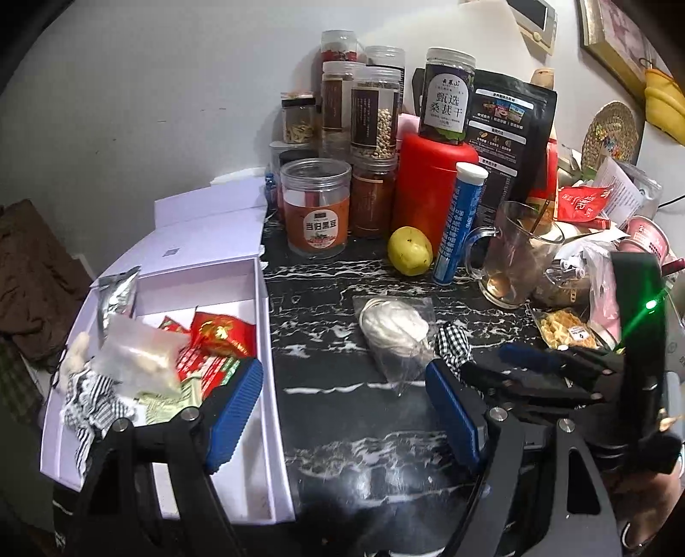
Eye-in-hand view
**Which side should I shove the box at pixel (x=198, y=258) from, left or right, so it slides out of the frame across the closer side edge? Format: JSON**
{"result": "right"}

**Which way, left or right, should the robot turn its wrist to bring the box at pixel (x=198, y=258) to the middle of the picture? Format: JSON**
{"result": "left"}

